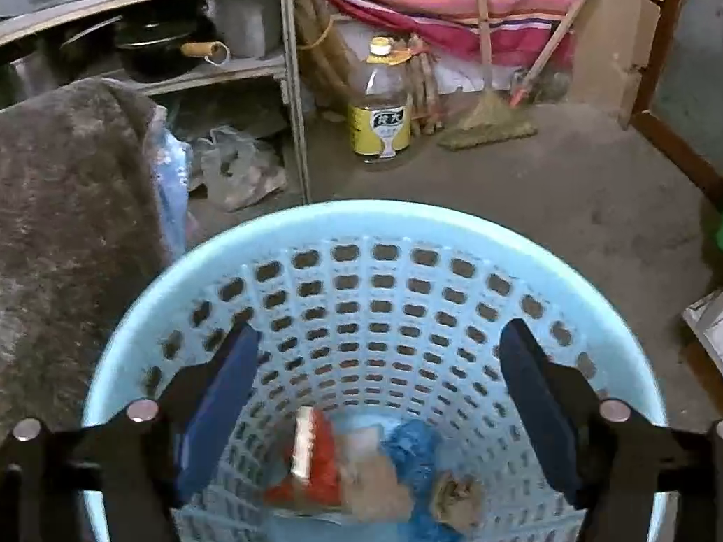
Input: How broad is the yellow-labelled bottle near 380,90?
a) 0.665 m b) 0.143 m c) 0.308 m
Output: b
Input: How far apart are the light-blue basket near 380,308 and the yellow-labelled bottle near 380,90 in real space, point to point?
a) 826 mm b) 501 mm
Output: a
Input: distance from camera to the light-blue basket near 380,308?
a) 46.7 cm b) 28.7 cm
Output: b
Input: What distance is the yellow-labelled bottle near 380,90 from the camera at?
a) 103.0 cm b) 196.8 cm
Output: a
